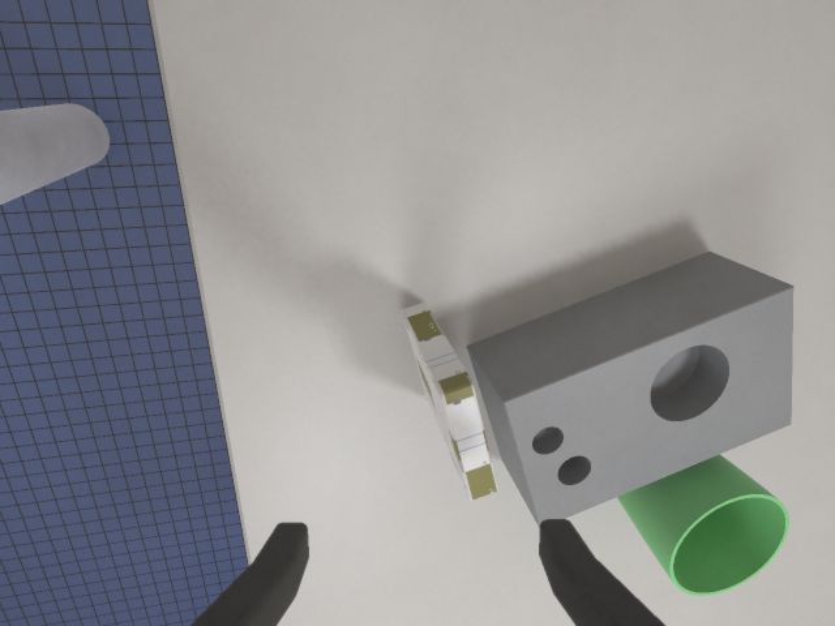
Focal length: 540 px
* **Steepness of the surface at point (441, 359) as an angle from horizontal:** 90 deg
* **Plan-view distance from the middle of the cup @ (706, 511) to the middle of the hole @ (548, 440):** 114 mm
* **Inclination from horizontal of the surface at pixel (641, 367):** 0 deg
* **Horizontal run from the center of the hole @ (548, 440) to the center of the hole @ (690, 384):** 66 mm
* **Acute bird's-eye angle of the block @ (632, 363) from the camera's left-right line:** 18 deg
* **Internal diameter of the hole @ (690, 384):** 38 mm
